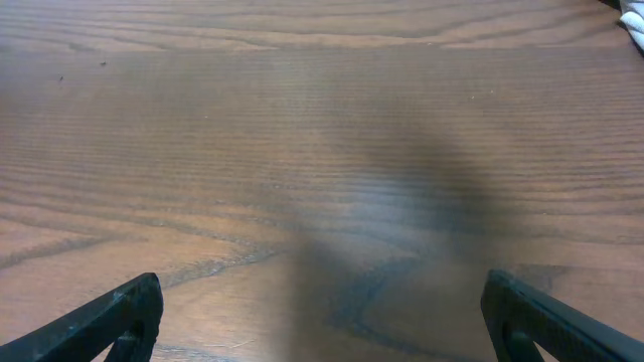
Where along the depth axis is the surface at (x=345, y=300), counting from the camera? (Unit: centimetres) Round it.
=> I'd say 18 centimetres.
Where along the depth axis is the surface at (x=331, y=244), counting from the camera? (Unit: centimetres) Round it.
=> I'd say 19 centimetres.
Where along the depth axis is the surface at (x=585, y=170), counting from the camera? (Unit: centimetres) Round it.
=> I'd say 20 centimetres.
